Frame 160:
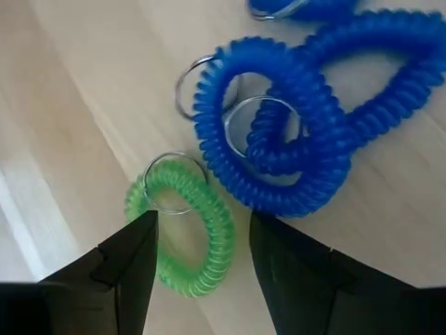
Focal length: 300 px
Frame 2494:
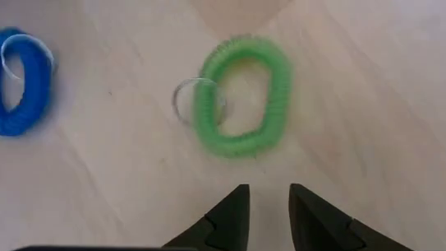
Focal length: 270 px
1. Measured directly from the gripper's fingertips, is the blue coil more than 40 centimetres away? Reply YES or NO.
NO.
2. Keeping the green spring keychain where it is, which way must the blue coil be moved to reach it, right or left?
right
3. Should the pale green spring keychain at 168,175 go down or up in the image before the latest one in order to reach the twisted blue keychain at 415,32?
up
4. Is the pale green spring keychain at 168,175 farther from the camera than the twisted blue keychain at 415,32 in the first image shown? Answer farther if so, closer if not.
farther
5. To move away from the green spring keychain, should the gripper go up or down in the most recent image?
down
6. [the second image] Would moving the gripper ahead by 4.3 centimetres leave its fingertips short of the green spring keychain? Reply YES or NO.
NO.
